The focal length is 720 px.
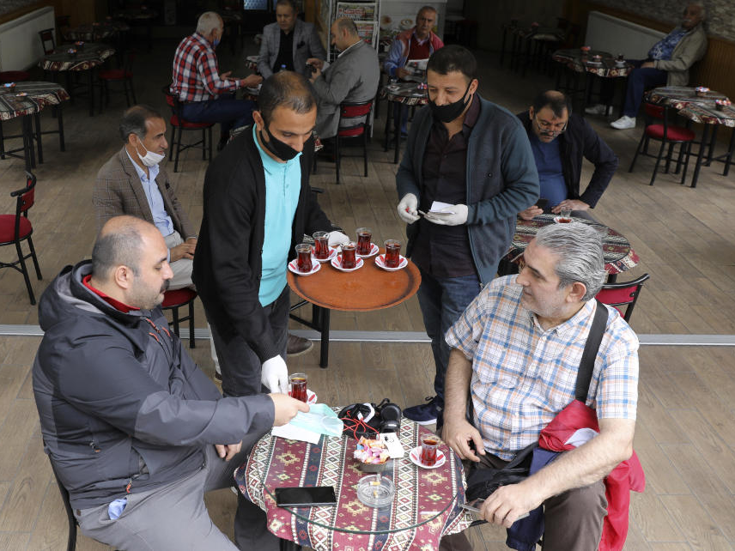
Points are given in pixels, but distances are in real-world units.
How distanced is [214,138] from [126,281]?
6.62m

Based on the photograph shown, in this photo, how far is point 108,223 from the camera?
218 cm

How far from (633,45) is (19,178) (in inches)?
349

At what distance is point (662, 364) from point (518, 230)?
124 cm

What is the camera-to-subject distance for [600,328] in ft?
7.66

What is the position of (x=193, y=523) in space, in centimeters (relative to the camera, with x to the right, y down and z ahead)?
(-54, 78, 225)

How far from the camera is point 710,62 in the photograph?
30.5 ft

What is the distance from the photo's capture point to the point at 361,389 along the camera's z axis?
391 centimetres

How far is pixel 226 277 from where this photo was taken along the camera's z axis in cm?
252

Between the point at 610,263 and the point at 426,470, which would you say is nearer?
the point at 426,470

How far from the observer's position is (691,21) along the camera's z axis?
29.8 ft

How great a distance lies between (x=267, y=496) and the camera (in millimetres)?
2086

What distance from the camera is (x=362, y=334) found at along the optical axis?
4.47 meters

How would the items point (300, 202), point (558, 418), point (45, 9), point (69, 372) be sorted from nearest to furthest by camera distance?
point (69, 372), point (558, 418), point (300, 202), point (45, 9)

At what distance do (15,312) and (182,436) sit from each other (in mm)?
2935

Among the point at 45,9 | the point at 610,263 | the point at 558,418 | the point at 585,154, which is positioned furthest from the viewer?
the point at 45,9

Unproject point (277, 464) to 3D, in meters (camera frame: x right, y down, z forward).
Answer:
(-0.28, 0.58, 2.21)

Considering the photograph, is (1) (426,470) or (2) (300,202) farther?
(2) (300,202)

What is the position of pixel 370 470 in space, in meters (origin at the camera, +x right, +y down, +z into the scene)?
(0.01, 0.59, 2.18)

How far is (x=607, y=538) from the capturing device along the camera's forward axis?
7.58 ft

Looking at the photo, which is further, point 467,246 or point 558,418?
point 467,246

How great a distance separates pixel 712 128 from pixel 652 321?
5.28 metres

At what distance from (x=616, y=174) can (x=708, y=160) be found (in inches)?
39.9
